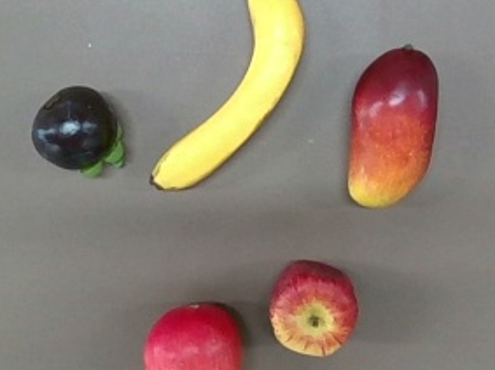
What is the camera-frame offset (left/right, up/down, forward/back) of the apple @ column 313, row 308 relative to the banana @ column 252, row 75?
4.5 cm right; 17.0 cm down; 1.1 cm back
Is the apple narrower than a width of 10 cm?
yes
